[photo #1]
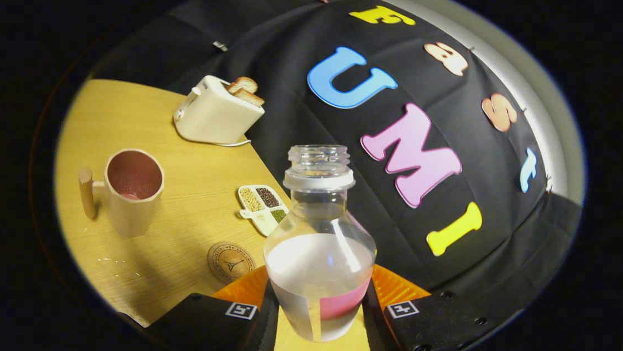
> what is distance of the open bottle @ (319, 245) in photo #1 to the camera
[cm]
8.3 centimeters.
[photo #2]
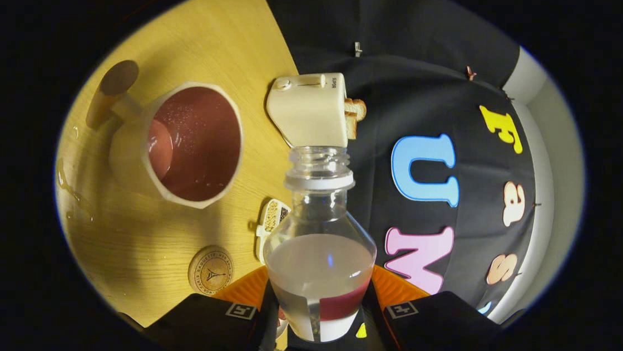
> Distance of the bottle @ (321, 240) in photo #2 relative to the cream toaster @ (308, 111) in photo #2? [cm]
That's roughly 30.0 centimeters.
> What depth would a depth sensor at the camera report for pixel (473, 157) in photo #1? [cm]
I'd say 53.6 centimeters.
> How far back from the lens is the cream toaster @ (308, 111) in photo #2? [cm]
I'd estimate 32.7 centimeters.
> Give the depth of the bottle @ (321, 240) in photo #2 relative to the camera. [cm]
8.5 centimeters or so.
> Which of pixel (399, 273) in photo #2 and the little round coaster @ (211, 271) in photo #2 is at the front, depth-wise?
Going with the little round coaster @ (211, 271) in photo #2.
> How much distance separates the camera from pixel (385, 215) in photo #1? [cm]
I'd estimate 64.4 centimeters.
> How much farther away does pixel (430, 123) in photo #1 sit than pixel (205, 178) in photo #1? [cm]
The gap is 21.0 centimeters.
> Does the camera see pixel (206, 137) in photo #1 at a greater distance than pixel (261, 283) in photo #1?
Yes.
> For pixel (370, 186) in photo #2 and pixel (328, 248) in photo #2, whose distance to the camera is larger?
Pixel (370, 186) in photo #2 is farther.
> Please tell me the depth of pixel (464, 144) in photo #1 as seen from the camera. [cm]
The depth is 54.4 centimeters.
